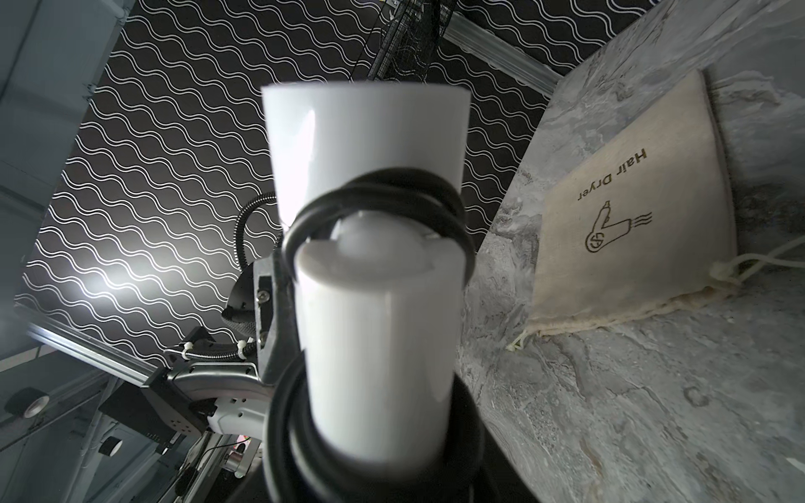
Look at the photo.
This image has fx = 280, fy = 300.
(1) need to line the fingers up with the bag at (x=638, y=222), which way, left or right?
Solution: right
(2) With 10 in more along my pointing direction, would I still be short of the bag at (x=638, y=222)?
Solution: no
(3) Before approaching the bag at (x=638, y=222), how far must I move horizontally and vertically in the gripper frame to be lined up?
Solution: 10.0 in to the right, 0.8 in down
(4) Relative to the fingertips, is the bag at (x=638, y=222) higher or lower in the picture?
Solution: higher
